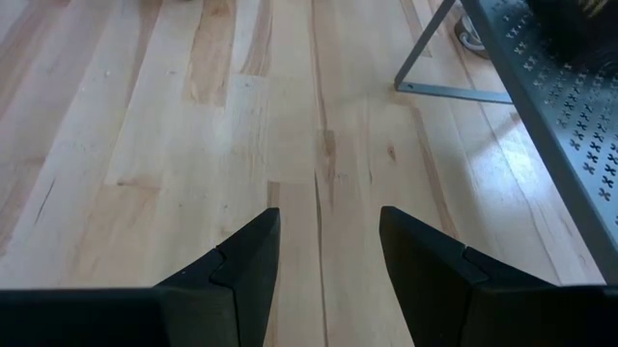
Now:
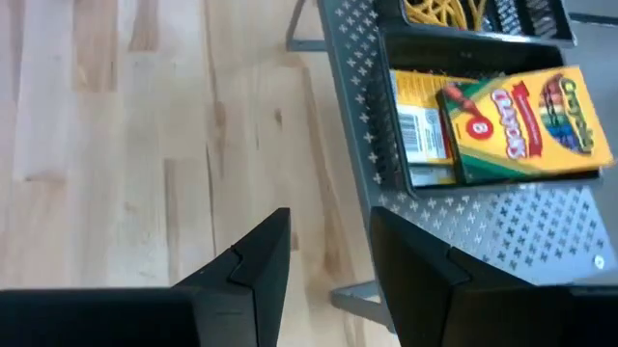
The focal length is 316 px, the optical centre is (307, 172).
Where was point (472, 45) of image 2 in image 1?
out of view
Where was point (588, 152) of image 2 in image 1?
out of view
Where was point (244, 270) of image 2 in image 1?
on the gripper
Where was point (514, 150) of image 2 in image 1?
out of view
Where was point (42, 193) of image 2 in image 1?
[131, 200]
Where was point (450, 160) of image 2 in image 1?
out of view
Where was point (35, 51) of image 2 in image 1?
[154, 64]
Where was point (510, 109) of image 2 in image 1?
out of view
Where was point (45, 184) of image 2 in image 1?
[137, 191]
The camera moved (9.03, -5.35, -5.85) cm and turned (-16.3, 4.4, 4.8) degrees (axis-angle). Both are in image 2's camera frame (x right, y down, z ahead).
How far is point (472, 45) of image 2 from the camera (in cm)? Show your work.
Match in image 1: out of view, so can't triangulate
Depth by eye ≈ 22.2 cm
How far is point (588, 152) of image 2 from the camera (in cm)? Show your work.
Match in image 1: out of view, so can't triangulate
Depth by eye ≈ 20.7 cm
